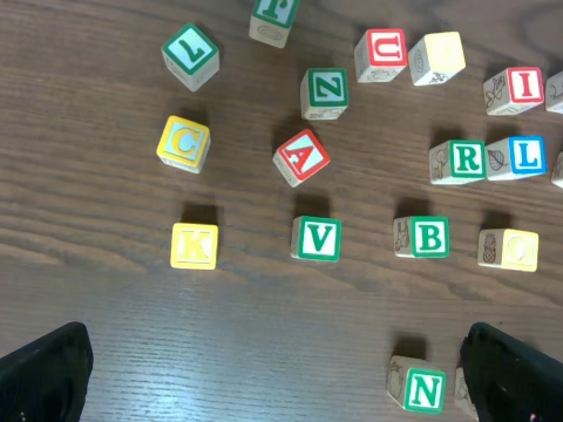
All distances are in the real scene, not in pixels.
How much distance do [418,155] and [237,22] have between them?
18.3cm

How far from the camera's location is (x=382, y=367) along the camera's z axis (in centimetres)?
30.0

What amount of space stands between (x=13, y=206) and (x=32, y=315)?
0.261ft

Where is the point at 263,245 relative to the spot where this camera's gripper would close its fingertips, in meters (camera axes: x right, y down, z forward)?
(-0.011, -0.007, 0.198)

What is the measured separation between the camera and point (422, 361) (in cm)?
29.4

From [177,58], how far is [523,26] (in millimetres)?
307

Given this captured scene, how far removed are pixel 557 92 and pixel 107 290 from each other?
0.400m

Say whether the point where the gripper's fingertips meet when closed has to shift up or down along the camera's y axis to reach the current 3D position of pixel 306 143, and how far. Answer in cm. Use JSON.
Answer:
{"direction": "up", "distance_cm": 8.2}

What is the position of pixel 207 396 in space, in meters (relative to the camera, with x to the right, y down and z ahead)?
(-0.055, 0.137, 0.278)

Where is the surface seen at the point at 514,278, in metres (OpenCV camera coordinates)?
(0.196, 0.057, 0.322)

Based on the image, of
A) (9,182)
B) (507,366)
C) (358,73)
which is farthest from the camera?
(358,73)

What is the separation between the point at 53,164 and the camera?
0.904 ft

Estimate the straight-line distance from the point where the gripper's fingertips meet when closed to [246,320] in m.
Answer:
0.200

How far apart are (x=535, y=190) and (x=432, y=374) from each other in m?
0.185

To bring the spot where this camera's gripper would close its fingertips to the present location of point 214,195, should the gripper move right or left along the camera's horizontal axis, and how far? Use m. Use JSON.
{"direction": "left", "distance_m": 0.049}

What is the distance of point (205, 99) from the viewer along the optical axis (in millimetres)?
297

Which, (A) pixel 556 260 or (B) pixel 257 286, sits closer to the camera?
(B) pixel 257 286

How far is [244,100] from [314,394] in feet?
0.769

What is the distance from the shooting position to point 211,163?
29.3cm

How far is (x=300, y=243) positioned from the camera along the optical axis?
26.8 centimetres

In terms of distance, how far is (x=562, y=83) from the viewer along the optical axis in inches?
12.74

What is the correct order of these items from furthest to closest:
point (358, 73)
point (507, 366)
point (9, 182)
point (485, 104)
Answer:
1. point (485, 104)
2. point (358, 73)
3. point (9, 182)
4. point (507, 366)

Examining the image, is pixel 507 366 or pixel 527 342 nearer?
pixel 507 366

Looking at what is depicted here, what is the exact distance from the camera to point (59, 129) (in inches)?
10.96

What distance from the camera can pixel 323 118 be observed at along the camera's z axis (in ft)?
1.010

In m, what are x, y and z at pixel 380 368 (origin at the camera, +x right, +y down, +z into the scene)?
(0.078, 0.124, 0.299)

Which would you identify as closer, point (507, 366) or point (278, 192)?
point (507, 366)
